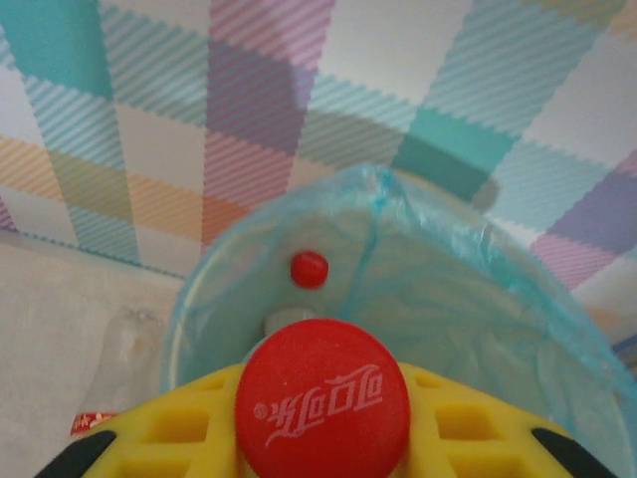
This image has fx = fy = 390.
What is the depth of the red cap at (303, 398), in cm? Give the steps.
Actual span ≈ 2.8 cm
Endpoints: (236, 398), (407, 398)
Span in the image = 407 − 236 = 171 px
Depth = focal length × actual span / span in the image = 390 × 2.8 / 171 = 6.4 cm
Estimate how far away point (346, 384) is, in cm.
6.2
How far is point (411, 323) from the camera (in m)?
0.36
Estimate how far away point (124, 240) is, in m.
0.52
